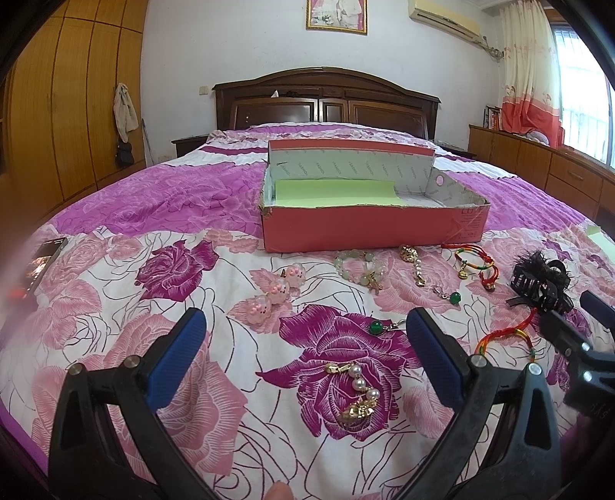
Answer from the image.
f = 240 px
depth from camera for the point at (184, 265)
Answer:
193 mm from the camera.
Which lies at a shorter distance from the camera: the point at (425, 187) or the bed near (115, 215)?
Answer:
That would be the bed near (115, 215).
Assess if the point at (381, 306) is at a larger distance from the camera than the point at (301, 99). Yes or no?
Answer:
No
If you stretched a string from the point at (184, 265) straight to the bed near (115, 215), how long would it be?
Answer:
Around 220 mm.
Depth to the point at (440, 281), please.
Answer:
Close to 184 mm.
